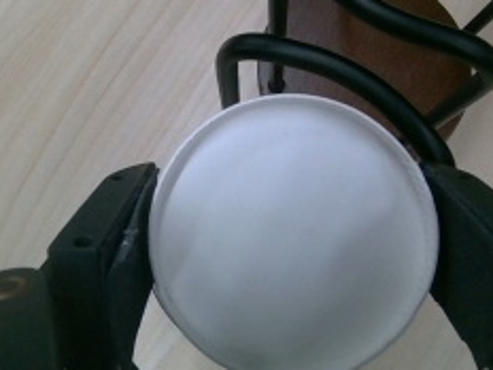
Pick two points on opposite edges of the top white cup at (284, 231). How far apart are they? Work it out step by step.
True size ~ 5.1 cm
Opposite edges: (190, 137), (393, 340)
Size in the image = sqrt((393 - 190)**2 + (340 - 137)**2) = 287 px
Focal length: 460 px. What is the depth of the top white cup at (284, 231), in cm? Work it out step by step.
Depth = focal length * true size / size in the image = 460 * 5.1 / 287 = 8.2 cm
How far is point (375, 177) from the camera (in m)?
0.083
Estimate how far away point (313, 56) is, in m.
0.107
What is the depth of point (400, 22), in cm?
11.0
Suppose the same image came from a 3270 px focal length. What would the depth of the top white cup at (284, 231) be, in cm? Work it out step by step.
Depth = focal length * true size / size in the image = 3270 * 5.1 / 287 = 58.1 cm
